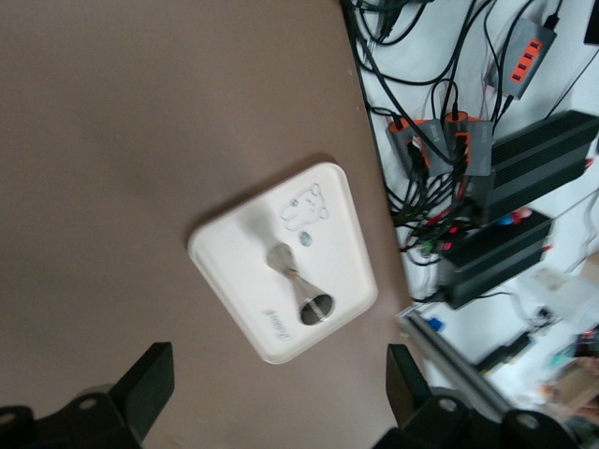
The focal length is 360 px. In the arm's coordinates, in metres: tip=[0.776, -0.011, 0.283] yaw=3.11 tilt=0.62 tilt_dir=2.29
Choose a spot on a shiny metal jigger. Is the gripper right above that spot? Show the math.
Shiny metal jigger: pixel (314, 303)
Going straight down, the gripper lands at: (173, 167)
Offset right in the picture ≈ 0.112 m
Offset up in the picture ≈ -0.151 m
Picture right, in the arm's axes = (cos(yaw), sin(yaw)) = (cos(3.11), sin(3.11)) = (-1.000, 0.032)
Picture up, in the arm's axes = (-sin(yaw), cos(yaw)) = (-0.032, -1.000)
Move = offset right · picture right + offset up · picture up = 0.112 · (-1.000, 0.032) + (-0.151) · (-0.032, -1.000) = (-0.107, 0.155) m
Goal = tip + move = (0.776, -0.011) + (-0.107, 0.155) = (0.669, 0.144) m
Distance to move = √((-0.107)² + 0.155²) = 0.188 m
Lined up (within 0.02 m)? 0.188 ≥ 0.02, so no
